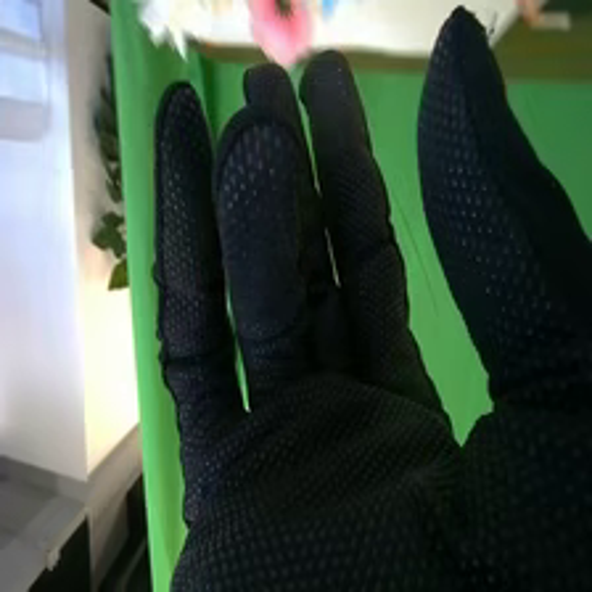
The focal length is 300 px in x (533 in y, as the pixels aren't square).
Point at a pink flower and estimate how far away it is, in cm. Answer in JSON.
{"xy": [281, 30], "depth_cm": 22.0}
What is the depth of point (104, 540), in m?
3.081
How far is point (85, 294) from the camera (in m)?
2.697
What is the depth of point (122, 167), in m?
0.797
